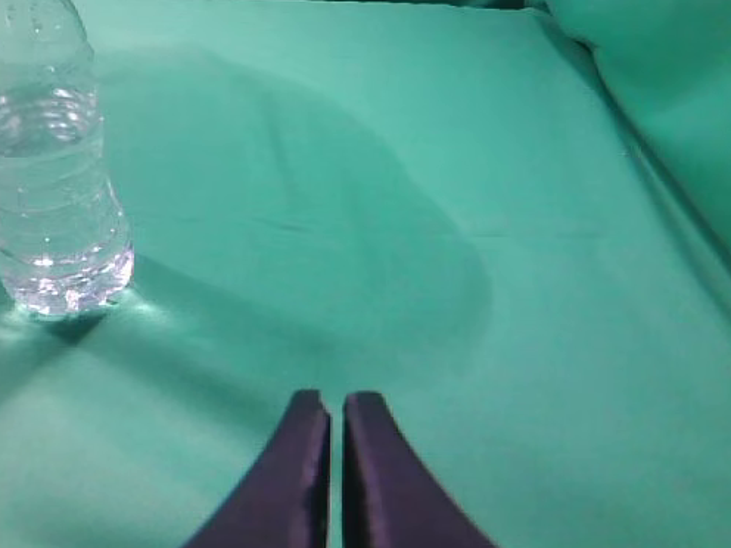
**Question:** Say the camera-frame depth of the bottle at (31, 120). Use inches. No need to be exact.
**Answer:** Depth: 10 in.

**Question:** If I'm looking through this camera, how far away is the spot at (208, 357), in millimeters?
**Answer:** About 314 mm.

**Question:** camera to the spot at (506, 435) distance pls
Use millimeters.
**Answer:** Close to 294 mm.

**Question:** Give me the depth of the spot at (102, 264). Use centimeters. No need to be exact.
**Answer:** Somewhere near 32 cm.

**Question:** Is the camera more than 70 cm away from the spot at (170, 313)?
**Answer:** no

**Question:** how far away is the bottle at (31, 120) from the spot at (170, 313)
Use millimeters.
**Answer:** roughly 109 mm

